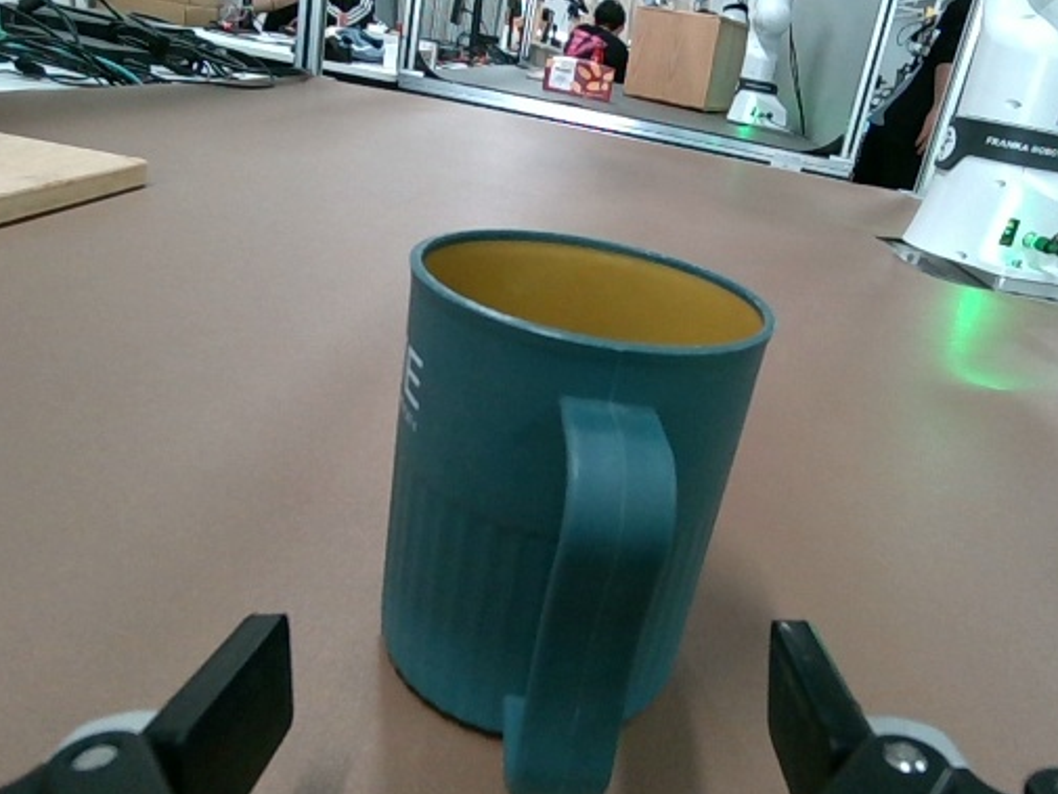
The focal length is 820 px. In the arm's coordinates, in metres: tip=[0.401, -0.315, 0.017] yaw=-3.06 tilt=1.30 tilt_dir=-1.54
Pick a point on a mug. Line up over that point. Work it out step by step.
Mug: at (581, 369)
Where the gripper would land: (533, 632)
Gap right in the picture ≈ 0.000 m
Gap up in the picture ≈ -0.001 m
Picture right, in the arm's axes = (cos(yaw), sin(yaw)) = (cos(-3.06), sin(-3.06)) = (-0.997, -0.082)
Picture up, in the arm's axes = (-sin(yaw), cos(yaw)) = (0.082, -0.997)
Move = gap right × picture right + gap up × picture up = 0.000 × (-0.997, -0.082) + (-0.001) × (0.082, -0.997) = (0.000, 0.001) m
Target = tip + move = (0.401, -0.315) + (0.000, 0.001) = (0.401, -0.314) m
Distance to move = √(0.000² + 0.001²) = 0.001 m
Lined up before the move (within 0.02 m)? 0.001 < 0.02, so yes
